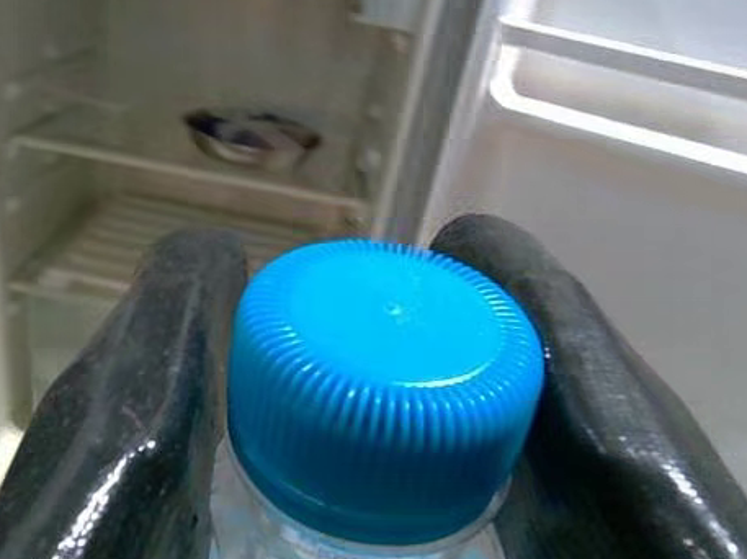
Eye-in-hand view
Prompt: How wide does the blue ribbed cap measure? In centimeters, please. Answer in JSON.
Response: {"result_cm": 3.0}

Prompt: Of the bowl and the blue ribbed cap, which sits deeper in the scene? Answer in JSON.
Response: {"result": "bowl"}

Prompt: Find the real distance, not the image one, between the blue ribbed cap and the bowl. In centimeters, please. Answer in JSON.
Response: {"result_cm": 72.5}

